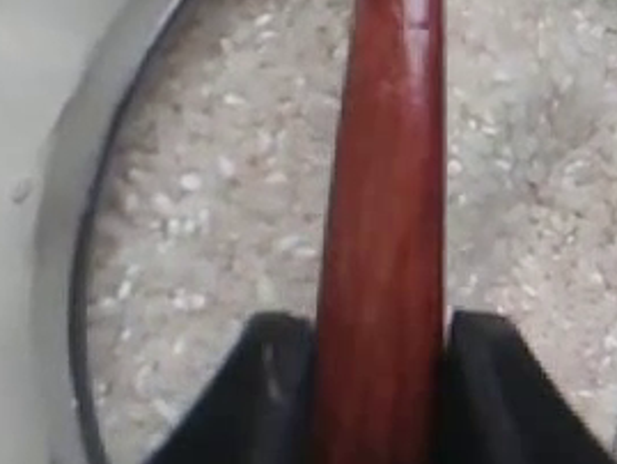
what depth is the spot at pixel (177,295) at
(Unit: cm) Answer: 17.1 centimeters
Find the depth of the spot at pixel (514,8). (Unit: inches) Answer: 7.6 inches
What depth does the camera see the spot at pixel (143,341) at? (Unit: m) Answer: 0.171 meters
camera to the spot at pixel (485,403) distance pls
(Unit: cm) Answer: 9.7 centimeters
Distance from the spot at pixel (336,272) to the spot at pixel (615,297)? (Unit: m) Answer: 0.129 meters
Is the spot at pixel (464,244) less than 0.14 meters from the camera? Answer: no
